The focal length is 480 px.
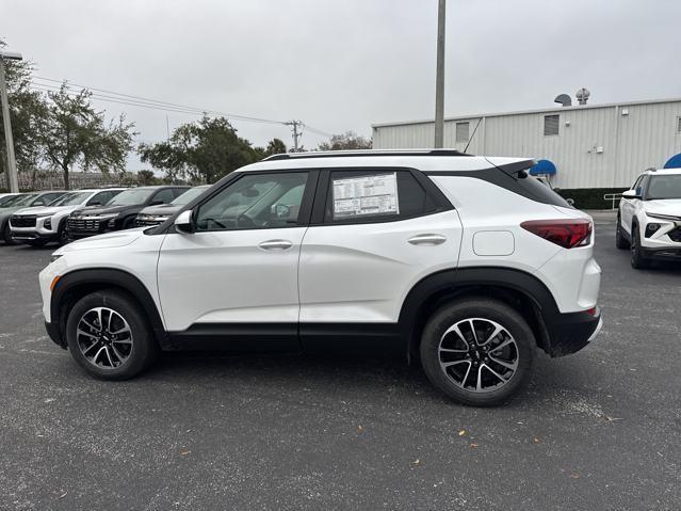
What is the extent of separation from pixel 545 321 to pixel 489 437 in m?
0.86

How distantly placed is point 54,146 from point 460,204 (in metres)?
28.2

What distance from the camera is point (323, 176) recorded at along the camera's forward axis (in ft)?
11.9

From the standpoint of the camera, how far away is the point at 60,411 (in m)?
3.51

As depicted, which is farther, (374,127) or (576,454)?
(374,127)

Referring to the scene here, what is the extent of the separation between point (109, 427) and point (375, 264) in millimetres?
2108

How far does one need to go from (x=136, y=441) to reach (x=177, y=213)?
161 cm

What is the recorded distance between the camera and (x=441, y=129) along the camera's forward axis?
576 inches

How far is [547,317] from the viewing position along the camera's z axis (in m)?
3.26

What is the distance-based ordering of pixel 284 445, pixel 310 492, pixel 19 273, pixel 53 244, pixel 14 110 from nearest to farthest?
1. pixel 310 492
2. pixel 284 445
3. pixel 19 273
4. pixel 53 244
5. pixel 14 110

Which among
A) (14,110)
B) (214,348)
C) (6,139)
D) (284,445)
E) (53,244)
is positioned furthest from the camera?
(14,110)

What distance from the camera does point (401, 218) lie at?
341 centimetres

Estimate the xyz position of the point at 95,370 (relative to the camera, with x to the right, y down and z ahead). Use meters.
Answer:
(-2.01, 0.94, 3.97)

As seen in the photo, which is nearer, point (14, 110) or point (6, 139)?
point (6, 139)

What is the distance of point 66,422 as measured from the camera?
3334 mm

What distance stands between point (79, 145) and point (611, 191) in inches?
1067

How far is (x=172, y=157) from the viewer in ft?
144

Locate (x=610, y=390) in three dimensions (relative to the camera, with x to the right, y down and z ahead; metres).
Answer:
(2.06, 1.03, 3.70)

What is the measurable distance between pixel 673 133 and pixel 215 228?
23.6m

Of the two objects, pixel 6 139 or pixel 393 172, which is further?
pixel 6 139

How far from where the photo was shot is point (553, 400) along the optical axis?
354 centimetres

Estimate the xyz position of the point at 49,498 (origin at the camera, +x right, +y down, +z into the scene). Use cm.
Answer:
(-151, 126, 252)

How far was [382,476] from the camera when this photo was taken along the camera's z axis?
2664 mm
